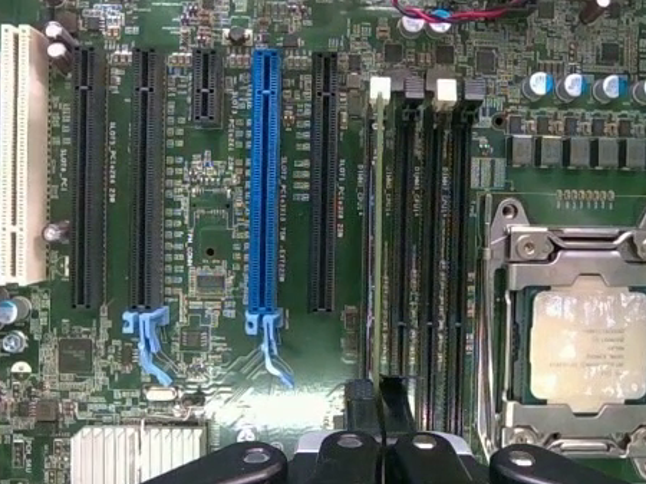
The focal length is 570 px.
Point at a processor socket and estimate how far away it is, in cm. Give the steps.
Pixel: (592, 351)
Opposite edges: (580, 454), (589, 227)
Size in the image = sqrt((589 - 580)^2 + (454 - 227)^2) = 227 px
Real size ≈ 8.2 cm
Depth = focal length * real size / size in the image = 570 * 8.2 / 227 = 20.6 cm
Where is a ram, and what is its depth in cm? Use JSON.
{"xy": [375, 240], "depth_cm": 20.2}
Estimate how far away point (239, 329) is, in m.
0.20
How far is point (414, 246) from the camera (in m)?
0.20
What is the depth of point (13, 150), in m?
0.19
